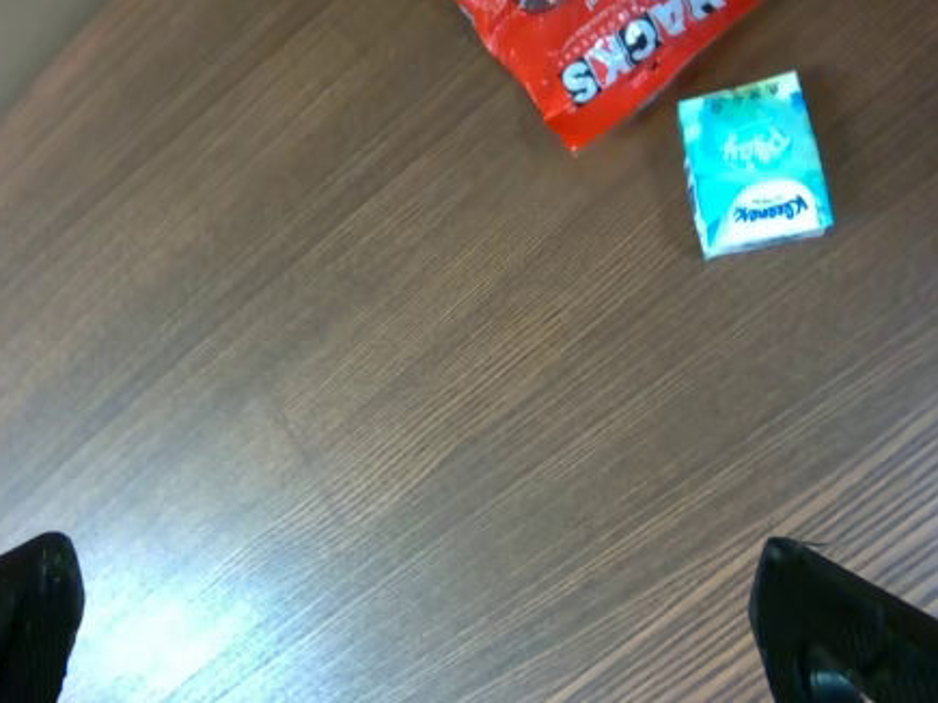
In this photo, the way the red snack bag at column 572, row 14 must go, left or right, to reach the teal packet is right.
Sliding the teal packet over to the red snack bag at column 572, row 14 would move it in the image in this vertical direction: up.
